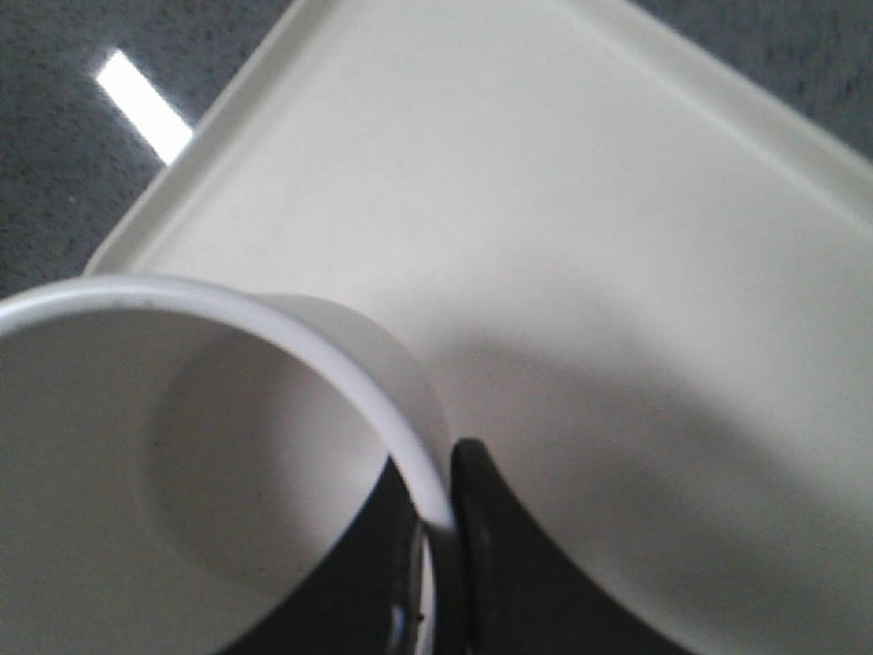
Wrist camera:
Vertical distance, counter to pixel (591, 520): 0.0 cm
